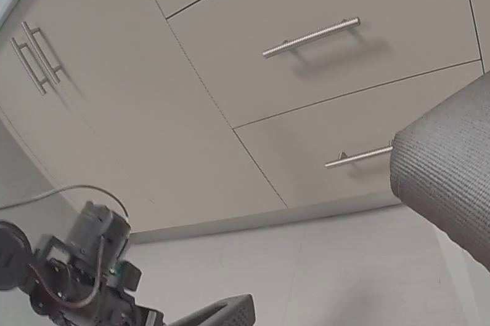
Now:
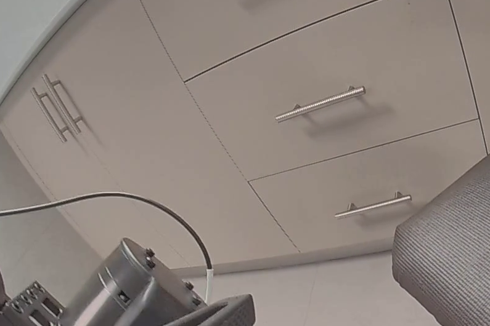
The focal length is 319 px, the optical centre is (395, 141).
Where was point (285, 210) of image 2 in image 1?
[271, 161]
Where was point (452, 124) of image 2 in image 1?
[452, 64]
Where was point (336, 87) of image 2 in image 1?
[328, 20]
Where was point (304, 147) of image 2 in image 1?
[292, 89]
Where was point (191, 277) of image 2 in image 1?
[172, 239]
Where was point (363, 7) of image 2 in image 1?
out of view
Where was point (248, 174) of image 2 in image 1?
[232, 121]
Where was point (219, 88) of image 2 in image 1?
[203, 24]
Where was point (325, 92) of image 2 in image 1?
[316, 26]
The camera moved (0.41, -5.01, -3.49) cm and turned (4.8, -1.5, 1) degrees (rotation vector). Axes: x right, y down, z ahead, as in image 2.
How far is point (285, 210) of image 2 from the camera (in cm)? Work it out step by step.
Match in image 1: (271, 161)
Lens distortion: too large to triangulate
Estimated depth ≈ 62.9 cm
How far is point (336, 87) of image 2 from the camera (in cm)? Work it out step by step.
Match in image 1: (328, 20)
Lens distortion: too large to triangulate
Estimated depth ≈ 48.1 cm
